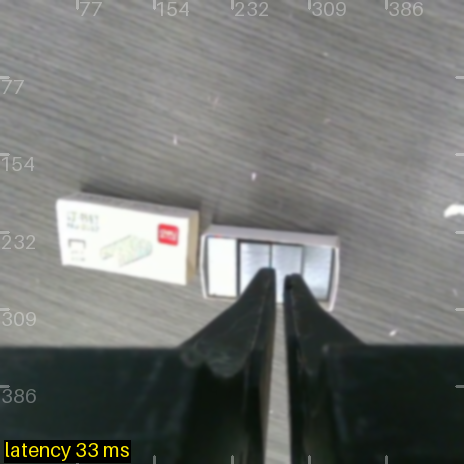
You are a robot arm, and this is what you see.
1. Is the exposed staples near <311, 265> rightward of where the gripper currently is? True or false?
True
